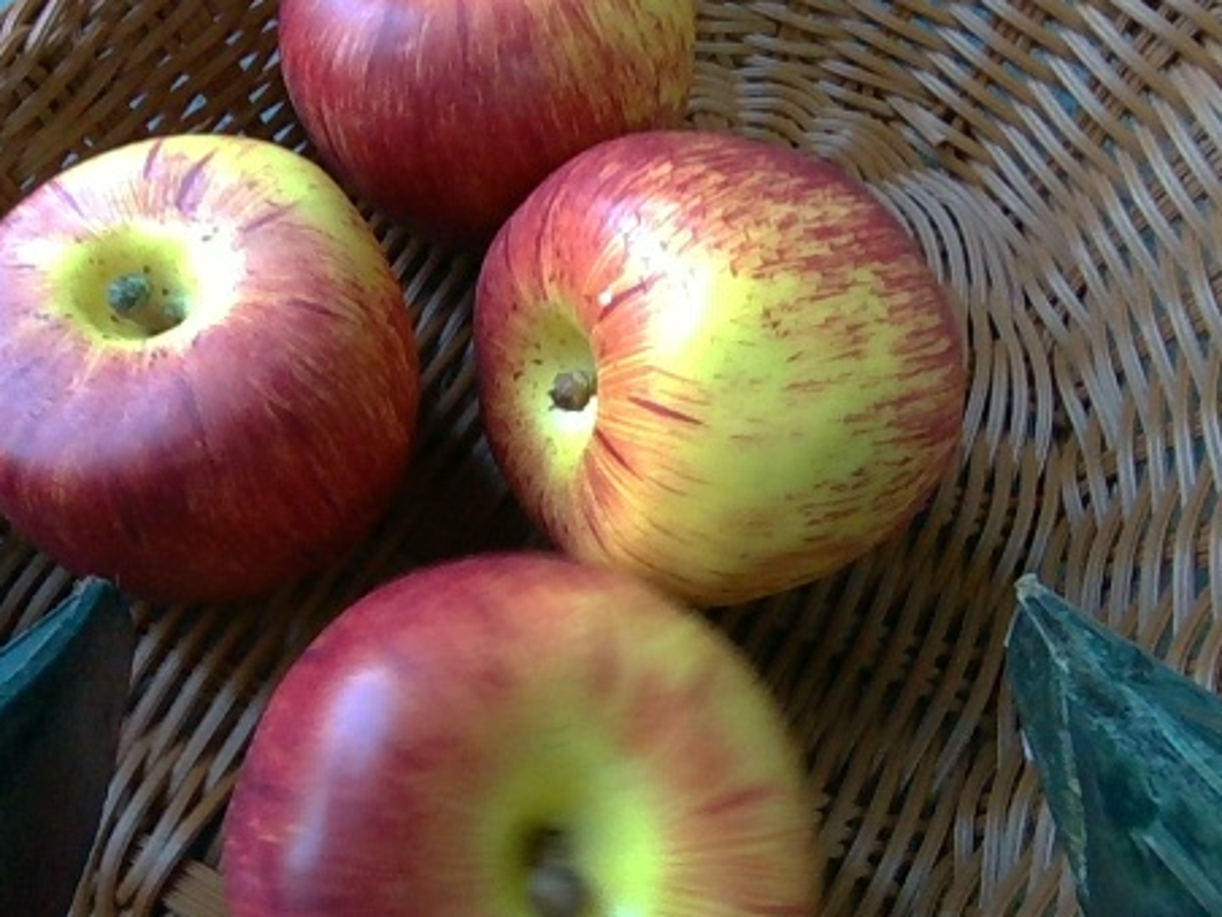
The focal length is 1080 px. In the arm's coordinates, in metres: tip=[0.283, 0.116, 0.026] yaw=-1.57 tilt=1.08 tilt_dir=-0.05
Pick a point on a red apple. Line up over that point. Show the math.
Red apple: at (525, 810)
Where the gripper would land: (523, 675)
Gap right in the picture: about 0.000 m
Gap up in the picture: about -0.013 m
Picture right, in the arm's axes = (cos(yaw), sin(yaw)) = (cos(-1.57), sin(-1.57)) = (0.001, -1.000)
Picture up, in the arm's axes = (-sin(yaw), cos(yaw)) = (1.000, 0.001)
Move = gap right * picture right + gap up * picture up = 0.000 * (0.001, -1.000) + (-0.013) * (1.000, 0.001) = (-0.013, 0.000) m
Goal = tip + move = (0.283, 0.116) + (-0.013, 0.000) = (0.270, 0.116) m
Distance to move = sqrt((-0.013)^2 + 0.000^2) = 0.013 m
Already lined up (within 0.02 m)? 0.013 < 0.02, so yes
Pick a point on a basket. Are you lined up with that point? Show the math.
Basket: at (963, 1)
Where the gripper would land: (523, 675)
Gap right in the picture: about 0.106 m
Gap up in the picture: about 0.165 m
Picture right, in the arm's axes = (cos(yaw), sin(yaw)) = (cos(-1.57), sin(-1.57)) = (0.001, -1.000)
Picture up, in the arm's axes = (-sin(yaw), cos(yaw)) = (1.000, 0.001)
Move = gap right * picture right + gap up * picture up = 0.106 * (0.001, -1.000) + 0.165 * (1.000, 0.001) = (0.165, -0.106) m
Goal = tip + move = (0.283, 0.116) + (0.165, -0.106) = (0.448, 0.010) m
Distance to move = sqrt(0.165^2 + (-0.106)^2) = 0.196 m
Lined up (within 0.02 m)? 0.196 >= 0.02, so no
